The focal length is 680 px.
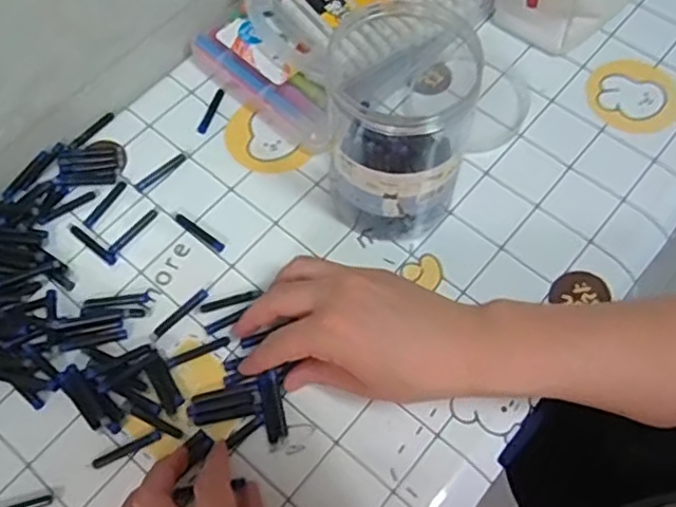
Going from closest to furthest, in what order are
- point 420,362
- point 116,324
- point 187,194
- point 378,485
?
point 420,362 → point 378,485 → point 116,324 → point 187,194

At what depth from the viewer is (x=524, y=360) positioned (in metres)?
0.401

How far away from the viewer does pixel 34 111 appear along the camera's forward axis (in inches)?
20.87

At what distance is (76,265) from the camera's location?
524mm

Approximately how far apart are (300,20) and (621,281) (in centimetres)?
33.6

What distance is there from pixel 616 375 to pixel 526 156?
0.758 feet

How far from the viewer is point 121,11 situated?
21.28 inches

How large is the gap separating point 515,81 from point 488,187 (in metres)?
0.118

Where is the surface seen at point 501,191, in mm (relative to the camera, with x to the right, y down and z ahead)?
(134, -51, 560)

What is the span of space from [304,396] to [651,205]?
320 millimetres

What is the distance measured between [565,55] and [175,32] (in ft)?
1.147

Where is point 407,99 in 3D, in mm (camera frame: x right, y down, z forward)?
(61, -135, 601)

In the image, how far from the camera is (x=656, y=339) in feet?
1.326

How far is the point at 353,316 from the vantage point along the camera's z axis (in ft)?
1.350

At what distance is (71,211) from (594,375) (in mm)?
403

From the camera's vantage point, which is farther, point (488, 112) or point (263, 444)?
point (488, 112)

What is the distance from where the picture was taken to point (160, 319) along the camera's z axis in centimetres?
50.4

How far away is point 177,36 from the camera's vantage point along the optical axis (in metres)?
0.600

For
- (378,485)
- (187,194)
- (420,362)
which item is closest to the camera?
(420,362)

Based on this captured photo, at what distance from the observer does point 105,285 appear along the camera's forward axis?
1.694 ft

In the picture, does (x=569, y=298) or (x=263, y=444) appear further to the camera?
(x=569, y=298)

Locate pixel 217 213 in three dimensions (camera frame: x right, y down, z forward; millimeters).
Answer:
(-96, -32, 545)

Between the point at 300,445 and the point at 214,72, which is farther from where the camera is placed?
the point at 214,72
